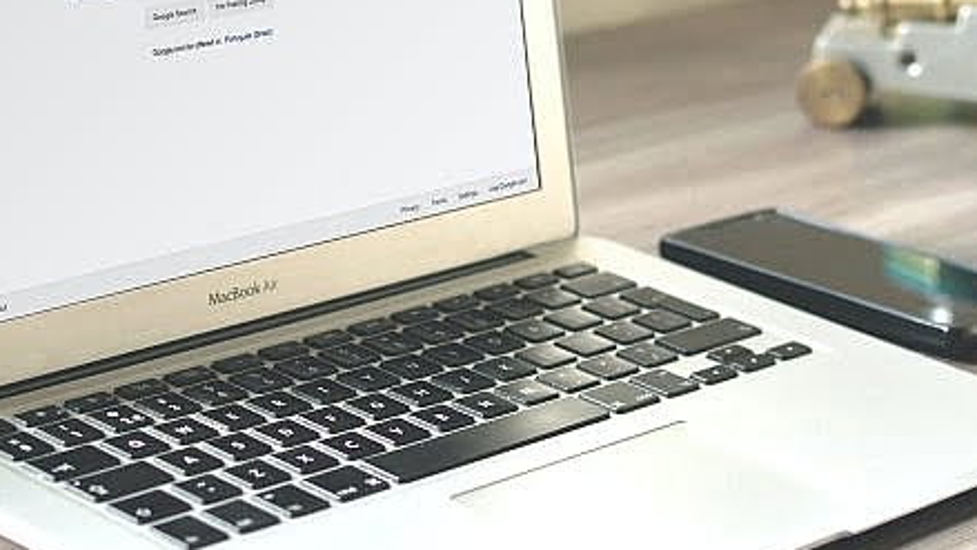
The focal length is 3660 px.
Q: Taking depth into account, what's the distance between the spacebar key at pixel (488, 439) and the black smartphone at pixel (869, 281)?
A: 0.21 metres
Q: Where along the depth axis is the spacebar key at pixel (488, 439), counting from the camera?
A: 1.15 metres
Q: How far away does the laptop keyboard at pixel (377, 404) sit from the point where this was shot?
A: 1.18 metres
